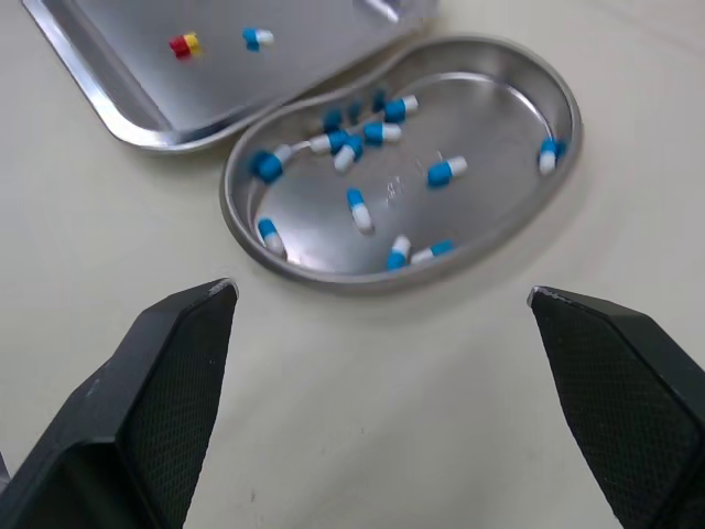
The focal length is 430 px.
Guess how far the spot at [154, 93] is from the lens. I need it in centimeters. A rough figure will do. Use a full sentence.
The spot at [154, 93] lies at roughly 26 centimeters from the camera.

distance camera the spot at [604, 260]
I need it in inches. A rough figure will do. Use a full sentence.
From the lens, the spot at [604, 260] is about 7 inches away.

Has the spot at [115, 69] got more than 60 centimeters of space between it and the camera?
No.

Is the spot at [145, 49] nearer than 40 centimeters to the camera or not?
Yes.

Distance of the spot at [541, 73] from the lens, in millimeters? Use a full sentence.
The range from the camera to the spot at [541, 73] is 219 millimeters.

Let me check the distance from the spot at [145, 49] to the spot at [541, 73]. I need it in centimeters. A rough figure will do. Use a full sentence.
The segment joining the spot at [145, 49] and the spot at [541, 73] has a length of 25 centimeters.

